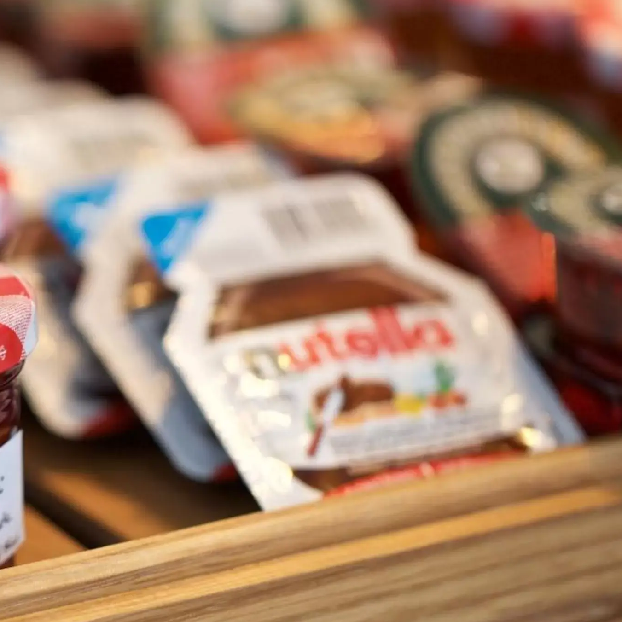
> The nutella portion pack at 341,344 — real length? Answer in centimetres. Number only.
7.6
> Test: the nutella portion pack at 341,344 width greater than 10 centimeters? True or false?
False
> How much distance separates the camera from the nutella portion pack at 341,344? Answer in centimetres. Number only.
39.4
